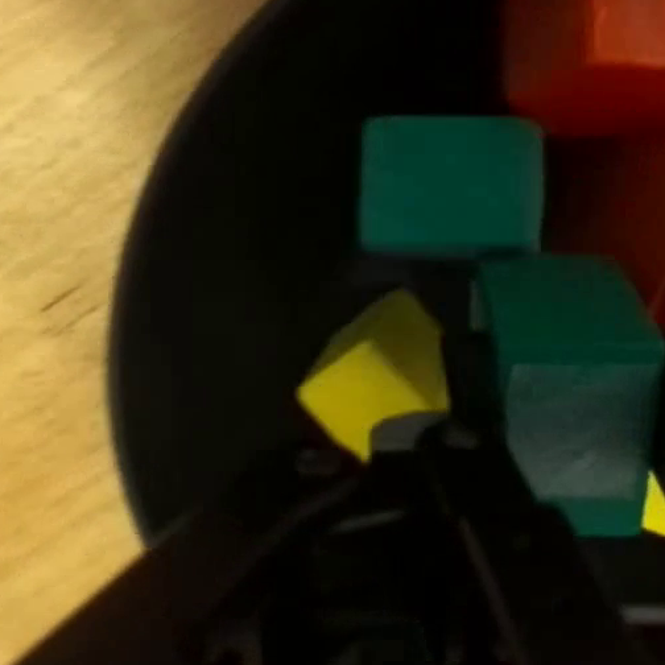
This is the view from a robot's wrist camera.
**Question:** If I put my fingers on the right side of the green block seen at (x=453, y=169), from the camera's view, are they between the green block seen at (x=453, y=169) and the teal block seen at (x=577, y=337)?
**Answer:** yes

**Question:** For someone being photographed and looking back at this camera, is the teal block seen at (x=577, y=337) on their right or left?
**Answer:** left

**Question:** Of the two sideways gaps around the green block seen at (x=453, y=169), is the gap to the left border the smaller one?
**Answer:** no

